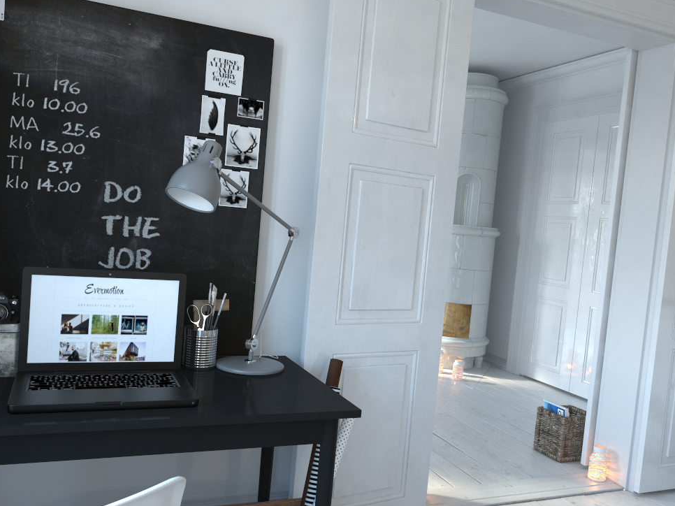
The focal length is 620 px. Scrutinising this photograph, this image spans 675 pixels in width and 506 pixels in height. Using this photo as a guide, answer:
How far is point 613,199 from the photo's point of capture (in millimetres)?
3428

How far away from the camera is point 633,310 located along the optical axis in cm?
328

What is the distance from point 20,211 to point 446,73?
165 cm

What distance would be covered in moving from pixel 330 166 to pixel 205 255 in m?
0.55

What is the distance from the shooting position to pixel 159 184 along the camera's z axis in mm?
2131

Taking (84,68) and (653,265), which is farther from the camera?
(653,265)

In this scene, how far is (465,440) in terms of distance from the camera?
3796 millimetres

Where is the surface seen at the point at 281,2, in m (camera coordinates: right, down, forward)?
(-0.21, -0.93, 2.31)

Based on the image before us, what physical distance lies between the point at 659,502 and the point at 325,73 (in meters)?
2.68

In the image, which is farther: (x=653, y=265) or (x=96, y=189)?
(x=653, y=265)

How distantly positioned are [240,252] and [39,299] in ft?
2.43

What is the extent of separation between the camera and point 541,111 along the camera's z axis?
5705mm

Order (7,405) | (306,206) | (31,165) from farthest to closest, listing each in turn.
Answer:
(306,206)
(31,165)
(7,405)

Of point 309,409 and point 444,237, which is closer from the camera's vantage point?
point 309,409

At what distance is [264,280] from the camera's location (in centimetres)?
237

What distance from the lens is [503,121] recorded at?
6294 mm

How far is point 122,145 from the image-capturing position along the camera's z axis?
2074 millimetres

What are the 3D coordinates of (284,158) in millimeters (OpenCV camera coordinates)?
(-204, -360, 2362)

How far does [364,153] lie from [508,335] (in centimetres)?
417

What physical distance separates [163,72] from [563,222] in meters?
4.17

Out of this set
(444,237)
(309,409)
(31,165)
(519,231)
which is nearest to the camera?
(309,409)

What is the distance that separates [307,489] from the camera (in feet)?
6.92

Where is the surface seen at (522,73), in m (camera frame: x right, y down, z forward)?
(1.74, -1.69, 5.87)
